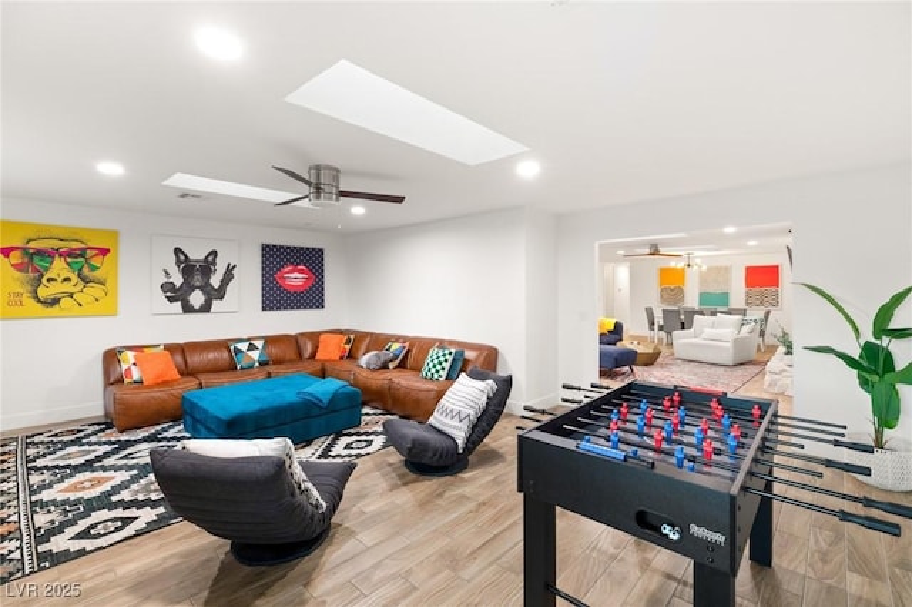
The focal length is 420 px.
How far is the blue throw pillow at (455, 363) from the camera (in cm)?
480.7
